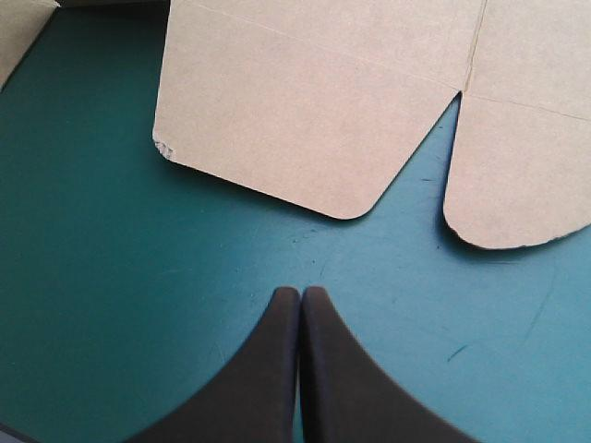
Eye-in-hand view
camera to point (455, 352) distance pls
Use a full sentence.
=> The depth of point (455, 352) is 21 centimetres.
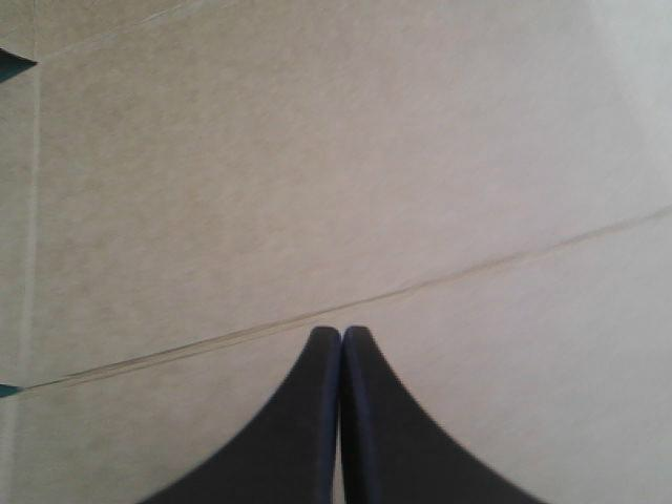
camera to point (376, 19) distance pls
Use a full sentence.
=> The depth of point (376, 19) is 32 centimetres.
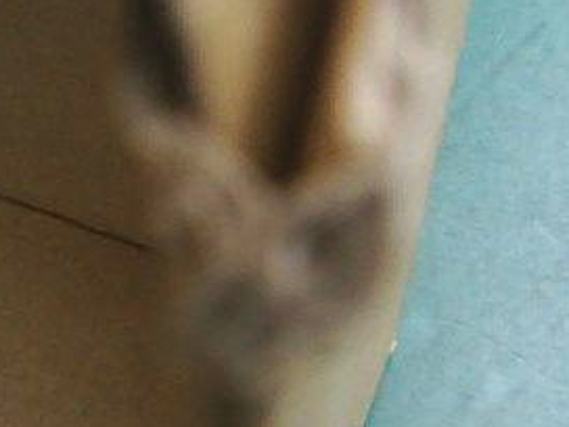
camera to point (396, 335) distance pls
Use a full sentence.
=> The depth of point (396, 335) is 23 centimetres.
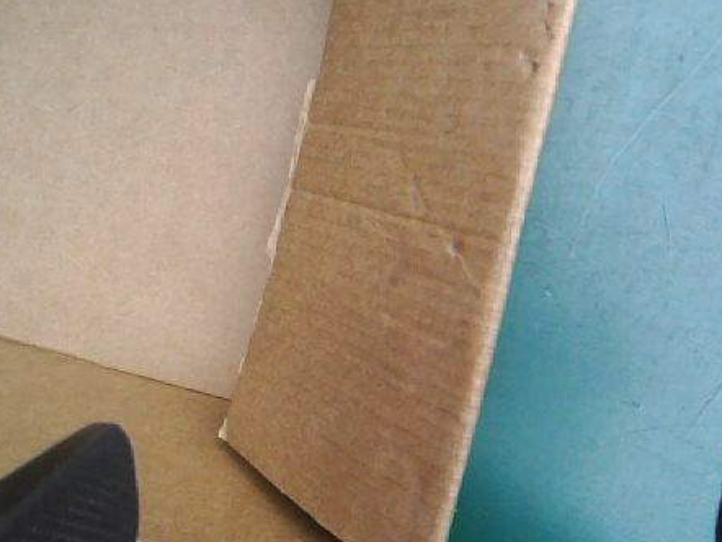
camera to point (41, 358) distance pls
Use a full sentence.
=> The depth of point (41, 358) is 30 centimetres.
